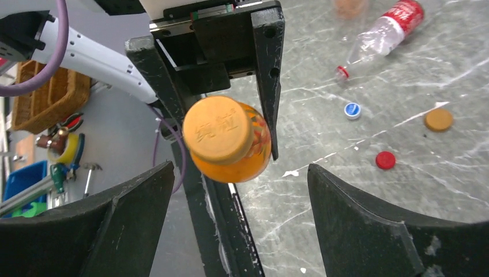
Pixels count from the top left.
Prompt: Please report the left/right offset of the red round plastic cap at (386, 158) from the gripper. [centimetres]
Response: 24.9 cm right

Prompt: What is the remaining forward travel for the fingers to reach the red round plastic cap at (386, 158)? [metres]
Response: 0.176 m

